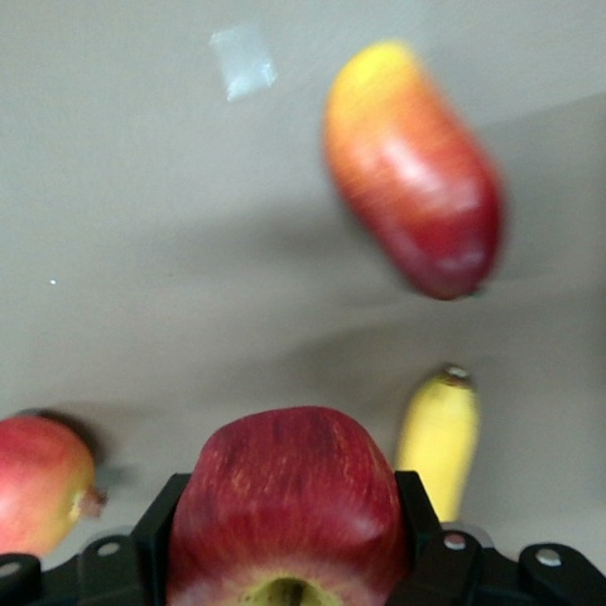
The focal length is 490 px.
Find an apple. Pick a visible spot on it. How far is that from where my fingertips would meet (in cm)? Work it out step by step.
Where the fingertips would meet: pixel (296, 493), depth ~ 16.4 cm
Apple: pixel (284, 505), depth ~ 11.6 cm
Ahead = object depth - fingertip depth = 11.6 - 16.4 = -4.8 cm
Right of the fingertips ~ 0.0 cm
Down from the fingertips ~ -1.5 cm
Straight-line distance = sqrt(ahead**2 + right**2 + down**2) = sqrt((-4.8)**2 + 0.0**2 + (-1.5)**2) = 5.0 cm
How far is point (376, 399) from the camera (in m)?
0.299
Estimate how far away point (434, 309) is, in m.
0.280
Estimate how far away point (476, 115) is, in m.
0.248
